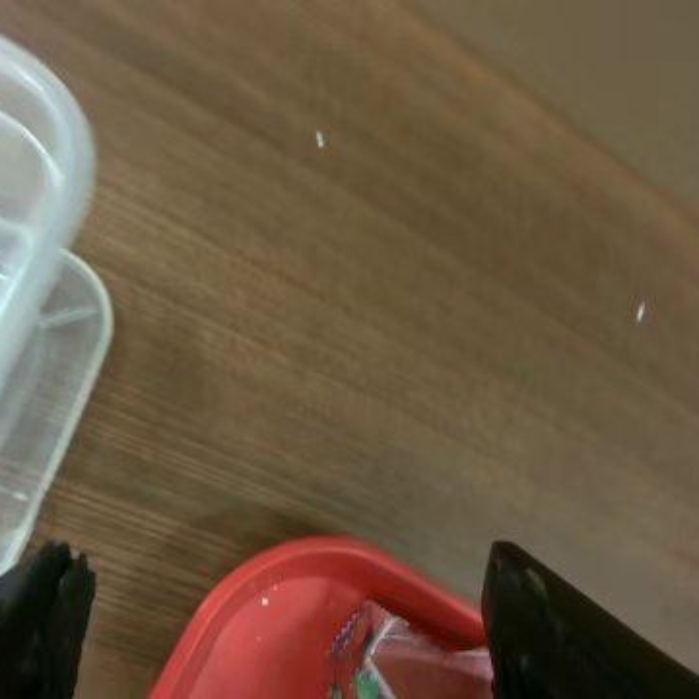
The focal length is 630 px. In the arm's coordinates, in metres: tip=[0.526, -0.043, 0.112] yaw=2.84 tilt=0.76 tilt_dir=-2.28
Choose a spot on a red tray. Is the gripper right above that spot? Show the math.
Red tray: at (253, 649)
Going straight down, the gripper lands at: (147, 530)
Offset right in the picture ≈ 0.037 m
Offset up in the picture ≈ -0.038 m
Picture right, in the arm's axes = (cos(yaw), sin(yaw)) = (cos(2.84), sin(2.84)) = (-0.955, 0.297)
Picture up, in the arm's axes = (-sin(yaw), cos(yaw)) = (-0.297, -0.955)
Move = offset right × picture right + offset up × picture up = 0.037 × (-0.955, 0.297) + (-0.038) × (-0.297, -0.955) = (-0.024, 0.047) m
Goal = tip + move = (0.526, -0.043) + (-0.024, 0.047) = (0.502, 0.004) m
Distance to move = √((-0.024)² + 0.047²) = 0.053 m
Lined up (within 0.02 m)? 0.053 ≥ 0.02, so no
